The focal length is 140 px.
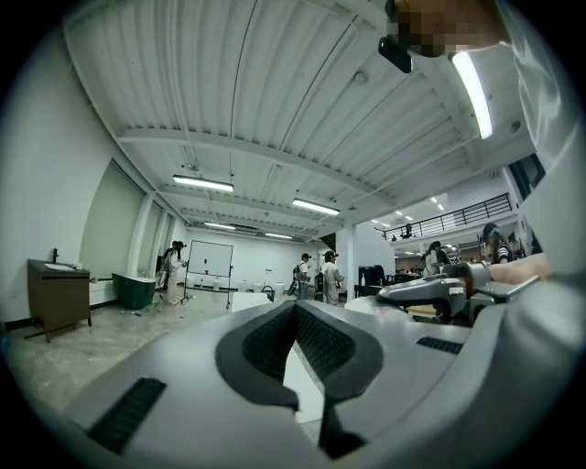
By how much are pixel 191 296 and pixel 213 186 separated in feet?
12.024

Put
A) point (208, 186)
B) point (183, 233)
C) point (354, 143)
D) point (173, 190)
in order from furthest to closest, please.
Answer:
point (183, 233)
point (173, 190)
point (208, 186)
point (354, 143)

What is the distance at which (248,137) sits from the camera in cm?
180.0

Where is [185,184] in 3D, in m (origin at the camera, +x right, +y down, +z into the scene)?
(-2.872, -1.306, 3.015)

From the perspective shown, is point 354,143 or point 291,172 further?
point 291,172

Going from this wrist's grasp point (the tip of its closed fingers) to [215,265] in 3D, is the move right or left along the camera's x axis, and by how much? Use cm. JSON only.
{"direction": "left", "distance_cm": 233.8}

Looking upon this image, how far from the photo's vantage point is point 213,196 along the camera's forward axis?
3.444 meters

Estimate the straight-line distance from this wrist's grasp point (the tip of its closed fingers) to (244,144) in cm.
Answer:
232.9

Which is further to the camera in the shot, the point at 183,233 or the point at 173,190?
the point at 183,233

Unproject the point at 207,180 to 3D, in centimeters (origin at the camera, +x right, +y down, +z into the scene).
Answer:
(-168.0, -103.0, 234.9)

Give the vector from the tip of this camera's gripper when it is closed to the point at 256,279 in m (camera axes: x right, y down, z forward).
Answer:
(-1.484, 1.804, 5.189)

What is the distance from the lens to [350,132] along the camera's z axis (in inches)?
63.08

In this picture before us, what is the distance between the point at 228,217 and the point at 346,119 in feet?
16.074

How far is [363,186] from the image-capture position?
2632mm

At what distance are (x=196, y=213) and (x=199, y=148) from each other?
3456 mm

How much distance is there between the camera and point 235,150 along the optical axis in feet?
5.808

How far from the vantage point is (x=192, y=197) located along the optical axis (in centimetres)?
323.7

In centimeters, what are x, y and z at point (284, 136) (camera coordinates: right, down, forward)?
(-13.6, -142.4, 176.9)

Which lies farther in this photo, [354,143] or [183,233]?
[183,233]

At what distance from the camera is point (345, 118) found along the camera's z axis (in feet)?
4.608

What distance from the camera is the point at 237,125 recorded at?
5.188 feet

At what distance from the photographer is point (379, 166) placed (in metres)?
2.138

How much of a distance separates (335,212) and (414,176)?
1.986 meters

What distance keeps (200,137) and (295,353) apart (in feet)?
11.641

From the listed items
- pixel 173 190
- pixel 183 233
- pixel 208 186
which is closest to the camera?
pixel 208 186

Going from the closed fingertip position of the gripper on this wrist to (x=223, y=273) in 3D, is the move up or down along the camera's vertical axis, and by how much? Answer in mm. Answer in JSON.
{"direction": "down", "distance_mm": 1139}

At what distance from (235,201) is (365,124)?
345.5 centimetres
